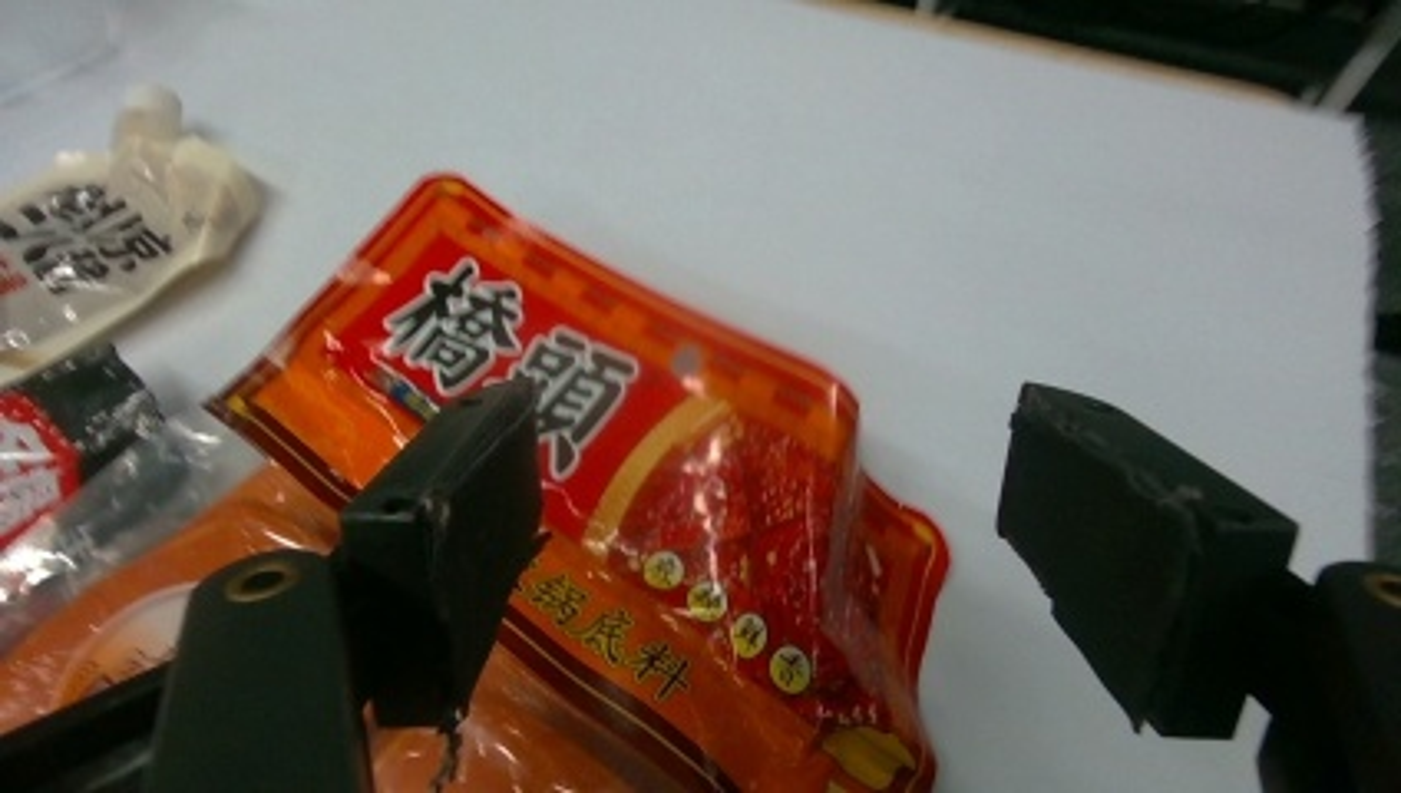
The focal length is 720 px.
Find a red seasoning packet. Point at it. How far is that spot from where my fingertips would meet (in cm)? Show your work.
Where the fingertips would meet: pixel (755, 450), depth ≈ 11.2 cm
Red seasoning packet: pixel (721, 612), depth ≈ 14.2 cm
Forward = object depth - fingertip depth = 14.2 - 11.2 = 3.0 cm
Right of the fingertips ≈ -0.4 cm
Down from the fingertips ≈ 3.4 cm
Straight-line distance = √(forward² + right² + down²) = √(3.0² + (-0.4)² + 3.4²) = 4.6 cm
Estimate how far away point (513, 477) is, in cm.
9.3
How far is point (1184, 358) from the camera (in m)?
0.201
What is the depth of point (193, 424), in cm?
19.7
